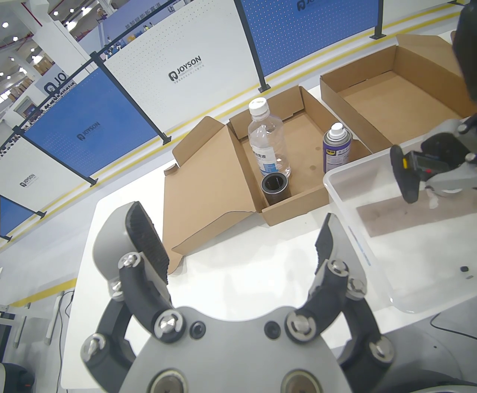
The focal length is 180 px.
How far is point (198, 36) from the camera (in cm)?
172.3
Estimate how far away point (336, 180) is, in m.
0.278
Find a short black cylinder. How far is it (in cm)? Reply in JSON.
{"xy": [275, 187], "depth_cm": 35.0}
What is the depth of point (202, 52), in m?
1.841
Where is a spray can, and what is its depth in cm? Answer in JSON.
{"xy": [337, 147], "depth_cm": 29.2}
